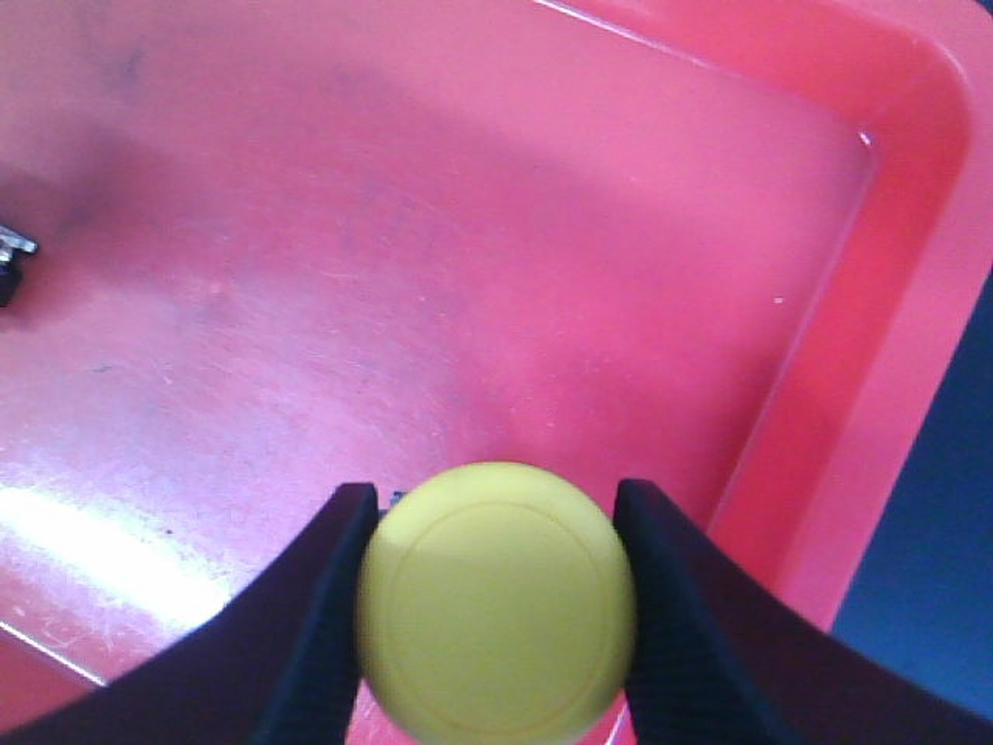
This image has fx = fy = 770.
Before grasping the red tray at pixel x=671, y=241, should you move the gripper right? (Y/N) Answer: Y
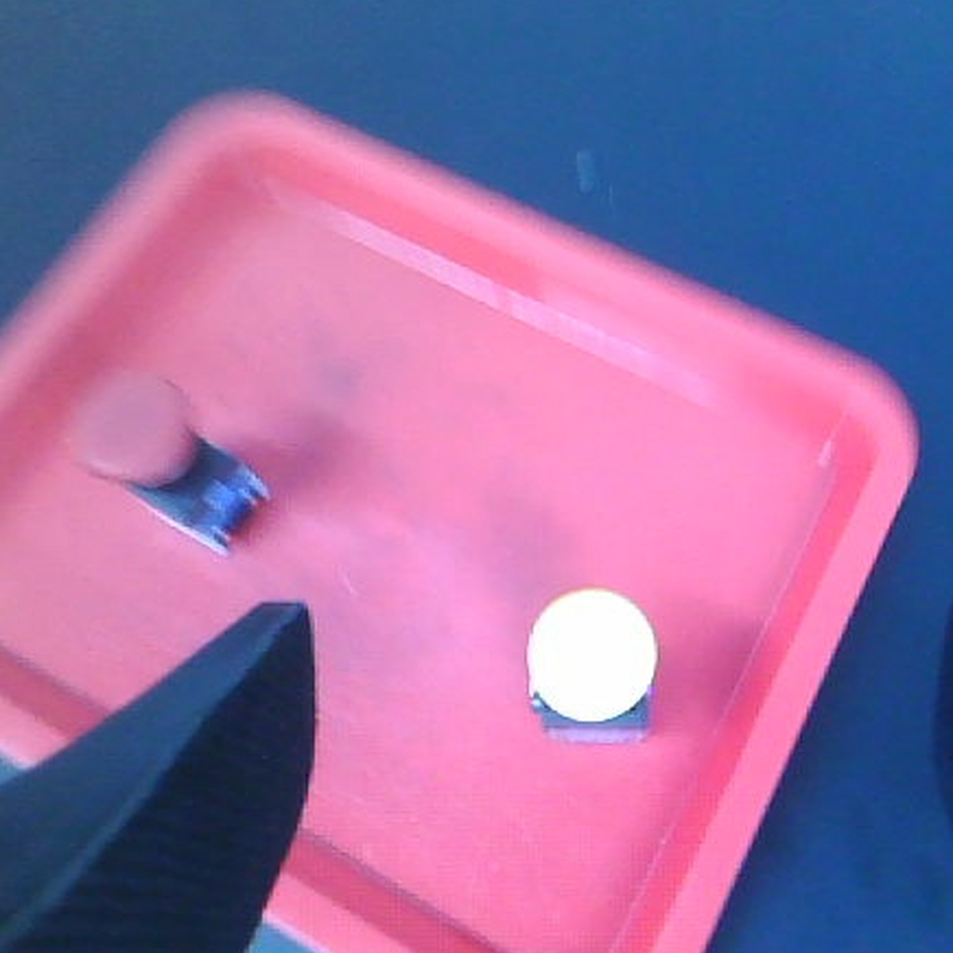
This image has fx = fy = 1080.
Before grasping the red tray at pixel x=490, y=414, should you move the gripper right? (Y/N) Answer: N
